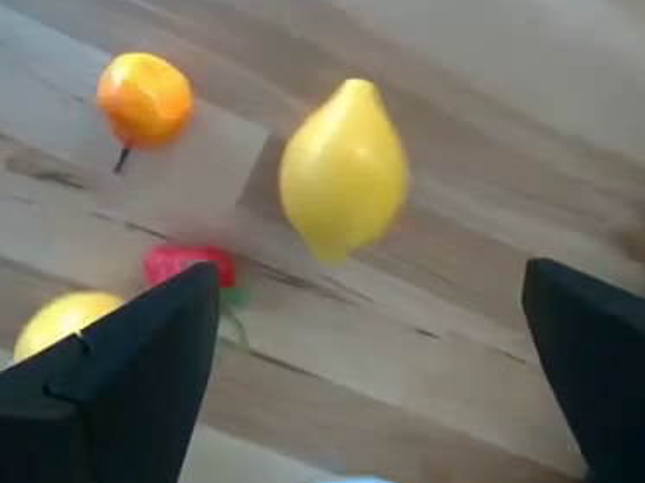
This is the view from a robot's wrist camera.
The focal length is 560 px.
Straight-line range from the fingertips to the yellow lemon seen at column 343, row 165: 8 centimetres.
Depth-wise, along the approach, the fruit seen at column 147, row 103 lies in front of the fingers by 9 centimetres.
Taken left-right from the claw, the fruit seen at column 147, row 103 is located 7 centimetres left.
